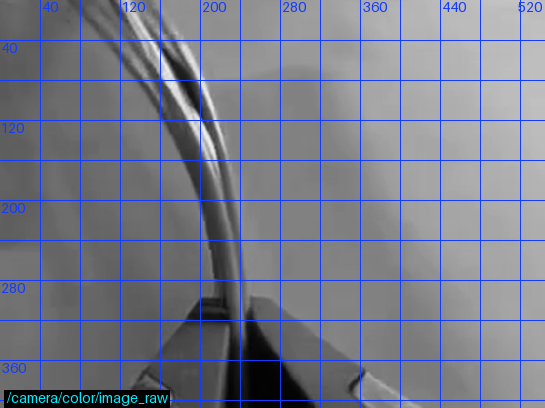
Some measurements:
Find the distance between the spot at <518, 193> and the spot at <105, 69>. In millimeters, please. 102 mm.
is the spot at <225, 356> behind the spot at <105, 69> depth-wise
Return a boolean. False
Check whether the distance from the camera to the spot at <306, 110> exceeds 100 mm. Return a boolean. True
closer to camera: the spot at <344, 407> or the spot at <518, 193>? The spot at <344, 407>.
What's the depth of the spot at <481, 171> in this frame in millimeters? 141 mm.
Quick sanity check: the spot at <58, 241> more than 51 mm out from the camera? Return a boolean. True
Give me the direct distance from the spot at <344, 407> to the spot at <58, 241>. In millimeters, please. 76 mm.
